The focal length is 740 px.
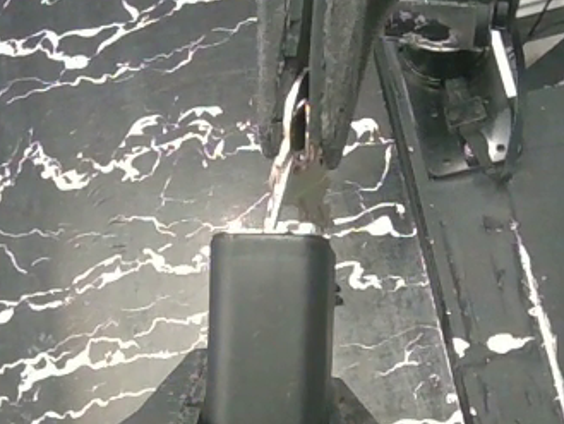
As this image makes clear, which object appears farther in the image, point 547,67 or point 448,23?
point 547,67

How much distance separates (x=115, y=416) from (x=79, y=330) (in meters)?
0.075

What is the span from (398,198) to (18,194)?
315 mm

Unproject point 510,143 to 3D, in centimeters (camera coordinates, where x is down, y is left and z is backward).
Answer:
(-4.7, -16.1, -53.5)

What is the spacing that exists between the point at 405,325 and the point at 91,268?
0.825 ft

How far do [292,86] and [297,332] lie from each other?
4.5 centimetres

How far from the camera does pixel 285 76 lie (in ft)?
0.413

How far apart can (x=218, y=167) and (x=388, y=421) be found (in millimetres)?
237

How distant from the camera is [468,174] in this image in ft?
1.838

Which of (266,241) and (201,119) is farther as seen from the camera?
(201,119)

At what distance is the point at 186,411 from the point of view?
113 millimetres

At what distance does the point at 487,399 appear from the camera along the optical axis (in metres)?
0.509

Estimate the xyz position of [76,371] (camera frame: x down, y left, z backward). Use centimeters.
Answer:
(12.5, 16.1, -56.9)

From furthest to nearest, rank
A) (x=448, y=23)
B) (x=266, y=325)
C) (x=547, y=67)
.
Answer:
(x=547, y=67), (x=448, y=23), (x=266, y=325)

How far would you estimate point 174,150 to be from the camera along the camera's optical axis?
610 mm

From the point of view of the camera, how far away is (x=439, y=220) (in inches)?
21.86

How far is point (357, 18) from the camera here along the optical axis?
12.0 cm

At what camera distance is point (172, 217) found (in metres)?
0.592

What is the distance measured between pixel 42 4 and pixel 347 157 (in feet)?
1.024

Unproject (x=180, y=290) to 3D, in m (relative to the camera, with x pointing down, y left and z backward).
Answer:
(0.062, 0.079, -0.573)

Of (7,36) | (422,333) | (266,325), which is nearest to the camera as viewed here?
(266,325)

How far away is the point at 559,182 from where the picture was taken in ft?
1.788

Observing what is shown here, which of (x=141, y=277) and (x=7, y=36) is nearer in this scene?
(x=141, y=277)
